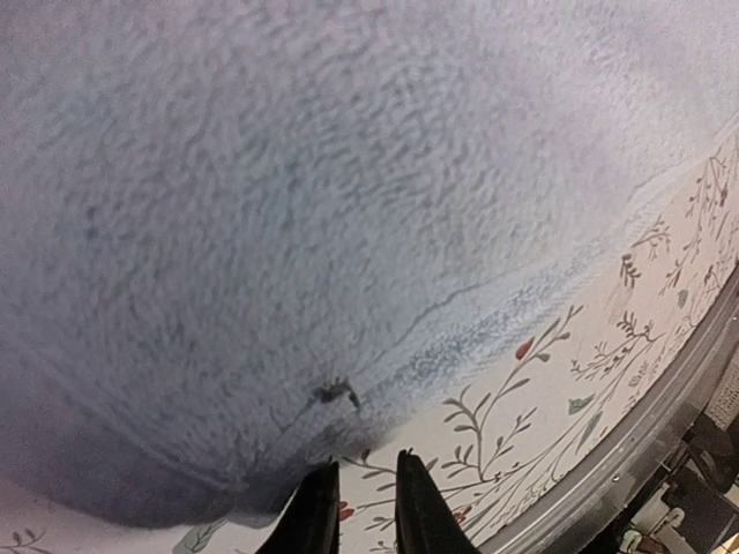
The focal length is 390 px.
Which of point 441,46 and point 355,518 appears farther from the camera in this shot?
point 355,518

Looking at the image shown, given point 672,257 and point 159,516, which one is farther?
point 672,257

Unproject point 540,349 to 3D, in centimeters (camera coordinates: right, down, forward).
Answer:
(5.7, 2.5, 11.8)

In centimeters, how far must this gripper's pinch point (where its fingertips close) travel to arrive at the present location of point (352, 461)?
0.5

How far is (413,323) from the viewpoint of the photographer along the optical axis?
0.080 metres

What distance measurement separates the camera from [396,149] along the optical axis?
0.064 metres

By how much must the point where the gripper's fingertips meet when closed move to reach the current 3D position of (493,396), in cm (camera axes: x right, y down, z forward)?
(4.0, -1.2, 2.2)

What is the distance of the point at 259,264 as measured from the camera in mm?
61

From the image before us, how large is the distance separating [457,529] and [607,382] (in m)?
0.148

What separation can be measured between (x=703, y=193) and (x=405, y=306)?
0.191 meters

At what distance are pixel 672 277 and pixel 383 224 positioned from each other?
0.182 metres

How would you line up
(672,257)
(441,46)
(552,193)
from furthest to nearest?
(672,257) → (552,193) → (441,46)

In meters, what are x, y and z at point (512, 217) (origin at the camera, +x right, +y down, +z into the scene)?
(0.032, -0.012, 0.081)

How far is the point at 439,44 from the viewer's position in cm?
6.0

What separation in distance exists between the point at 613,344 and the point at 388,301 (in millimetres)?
133

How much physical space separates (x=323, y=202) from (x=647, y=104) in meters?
0.105

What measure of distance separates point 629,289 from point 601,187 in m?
0.069

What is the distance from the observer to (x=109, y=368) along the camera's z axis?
55 mm

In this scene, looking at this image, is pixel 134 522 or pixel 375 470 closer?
pixel 134 522

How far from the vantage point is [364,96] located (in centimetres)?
5.8

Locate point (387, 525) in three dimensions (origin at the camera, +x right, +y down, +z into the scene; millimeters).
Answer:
(8, 93, 124)

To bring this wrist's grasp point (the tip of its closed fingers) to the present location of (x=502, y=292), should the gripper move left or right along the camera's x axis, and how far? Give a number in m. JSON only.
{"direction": "right", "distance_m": 0.032}

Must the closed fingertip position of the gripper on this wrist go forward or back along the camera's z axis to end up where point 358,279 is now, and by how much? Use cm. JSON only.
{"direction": "back", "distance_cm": 2.3}

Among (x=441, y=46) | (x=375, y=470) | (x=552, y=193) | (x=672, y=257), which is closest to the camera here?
(x=441, y=46)

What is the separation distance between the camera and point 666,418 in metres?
0.322

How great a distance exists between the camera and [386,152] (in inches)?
2.50

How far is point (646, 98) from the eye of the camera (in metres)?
0.090
